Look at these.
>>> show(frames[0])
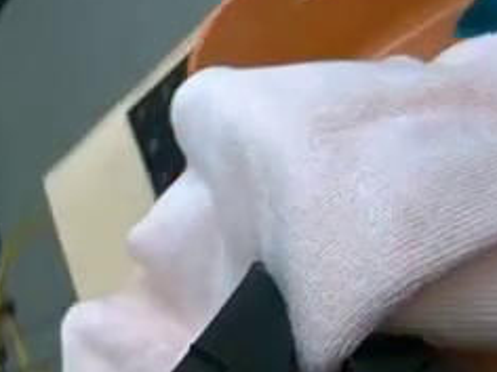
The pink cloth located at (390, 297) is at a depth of 3.1 inches.
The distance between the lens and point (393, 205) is 3.3 inches.
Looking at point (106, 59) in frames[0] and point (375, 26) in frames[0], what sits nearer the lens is point (375, 26) in frames[0].
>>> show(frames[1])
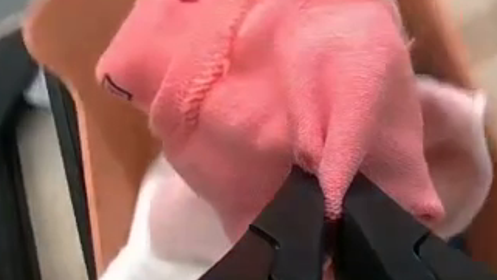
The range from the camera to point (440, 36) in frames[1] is 6.2 inches.
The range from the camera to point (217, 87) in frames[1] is 4.7 inches.
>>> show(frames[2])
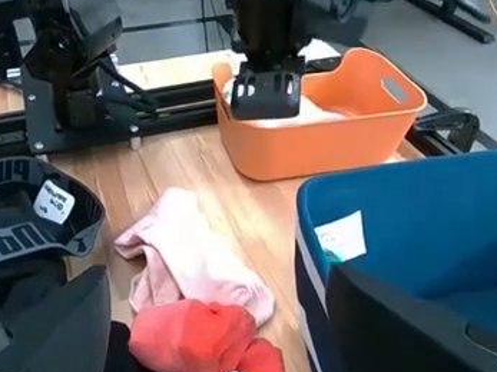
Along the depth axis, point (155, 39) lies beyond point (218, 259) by 94.3 inches.
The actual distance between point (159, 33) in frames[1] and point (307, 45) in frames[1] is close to 2.0 inches.
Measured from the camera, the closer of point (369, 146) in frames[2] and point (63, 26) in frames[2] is point (63, 26) in frames[2].
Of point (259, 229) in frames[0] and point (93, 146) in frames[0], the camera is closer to point (259, 229) in frames[0].
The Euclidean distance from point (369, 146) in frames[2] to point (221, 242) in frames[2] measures 7.7 inches.
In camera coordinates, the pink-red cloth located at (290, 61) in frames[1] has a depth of 4.2 inches.
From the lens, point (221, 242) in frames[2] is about 16.9 inches away.
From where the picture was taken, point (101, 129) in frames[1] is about 9.0 inches away.
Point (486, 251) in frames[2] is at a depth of 15.7 inches.
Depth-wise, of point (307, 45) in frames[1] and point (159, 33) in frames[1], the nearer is point (307, 45) in frames[1].
